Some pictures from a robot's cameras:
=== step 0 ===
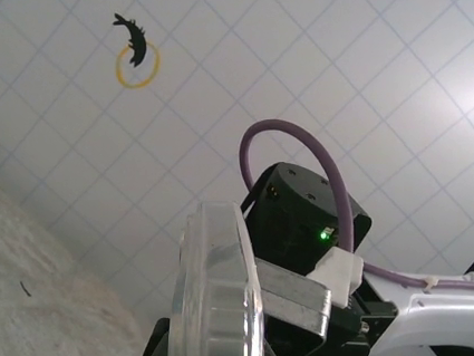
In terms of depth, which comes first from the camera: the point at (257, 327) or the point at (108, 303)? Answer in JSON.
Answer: {"result": "point at (257, 327)"}
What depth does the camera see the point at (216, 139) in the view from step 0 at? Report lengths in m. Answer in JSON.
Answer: {"result_m": 0.746}
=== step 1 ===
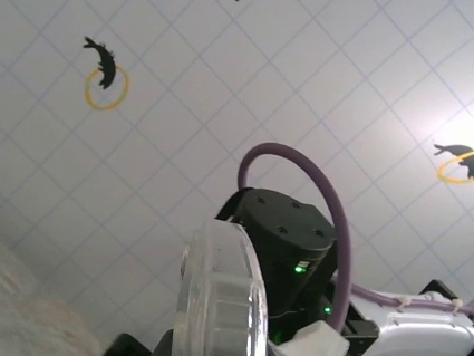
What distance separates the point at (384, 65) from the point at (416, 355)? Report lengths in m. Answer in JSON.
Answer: {"result_m": 0.499}
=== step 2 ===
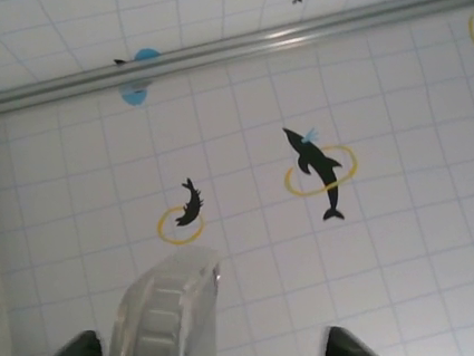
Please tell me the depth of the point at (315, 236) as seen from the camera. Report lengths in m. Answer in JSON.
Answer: {"result_m": 0.776}
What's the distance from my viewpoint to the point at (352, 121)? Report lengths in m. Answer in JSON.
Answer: {"result_m": 0.822}
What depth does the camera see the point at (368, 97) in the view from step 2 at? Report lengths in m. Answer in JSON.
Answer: {"result_m": 0.833}
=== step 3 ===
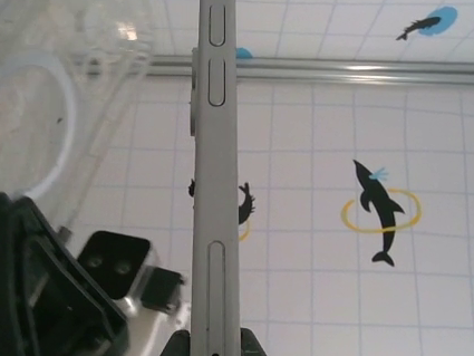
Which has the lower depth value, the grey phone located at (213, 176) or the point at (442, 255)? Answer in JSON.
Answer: {"result": "grey phone located at (213, 176)"}
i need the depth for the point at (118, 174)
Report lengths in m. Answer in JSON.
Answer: {"result_m": 0.770}
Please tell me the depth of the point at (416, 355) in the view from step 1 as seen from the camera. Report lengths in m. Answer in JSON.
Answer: {"result_m": 0.405}
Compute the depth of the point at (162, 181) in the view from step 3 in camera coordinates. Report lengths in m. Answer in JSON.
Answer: {"result_m": 0.770}
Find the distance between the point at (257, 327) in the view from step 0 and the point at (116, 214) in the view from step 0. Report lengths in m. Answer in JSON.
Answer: {"result_m": 0.734}
